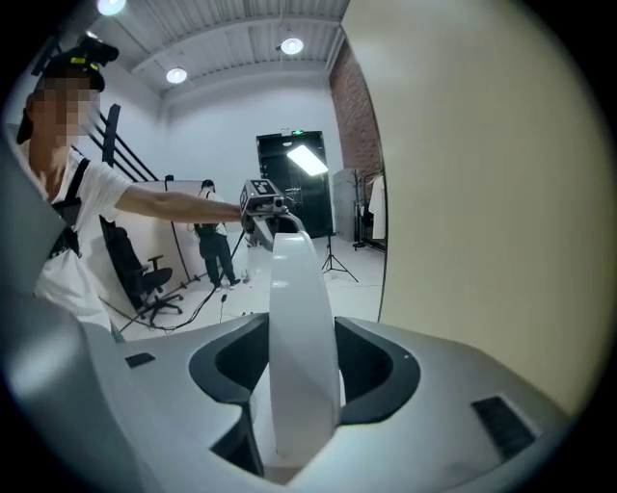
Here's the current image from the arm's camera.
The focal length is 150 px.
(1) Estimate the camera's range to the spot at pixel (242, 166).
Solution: 3.62 m
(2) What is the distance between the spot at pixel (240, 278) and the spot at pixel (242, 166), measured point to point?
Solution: 3.20 m
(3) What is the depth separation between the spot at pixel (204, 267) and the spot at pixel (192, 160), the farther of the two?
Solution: 0.87 m
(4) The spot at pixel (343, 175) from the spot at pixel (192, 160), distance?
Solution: 4.29 m
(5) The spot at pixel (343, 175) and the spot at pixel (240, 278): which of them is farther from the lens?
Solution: The spot at pixel (343, 175)
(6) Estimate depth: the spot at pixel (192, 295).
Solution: 1.75 m
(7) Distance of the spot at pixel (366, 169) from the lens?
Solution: 2.82 m
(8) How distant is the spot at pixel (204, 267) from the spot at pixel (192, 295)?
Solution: 0.77 m
